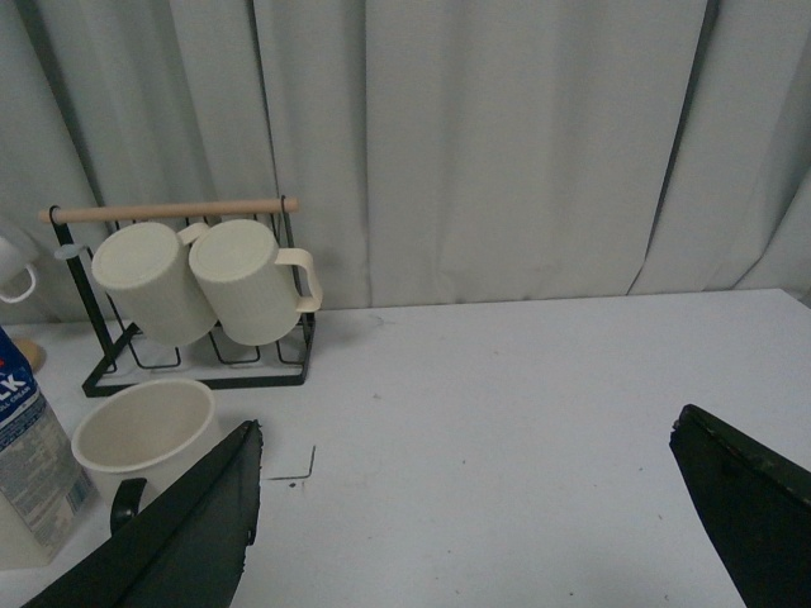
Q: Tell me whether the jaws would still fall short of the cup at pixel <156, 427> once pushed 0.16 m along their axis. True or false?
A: true
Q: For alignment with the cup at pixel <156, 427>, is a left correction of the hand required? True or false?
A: true
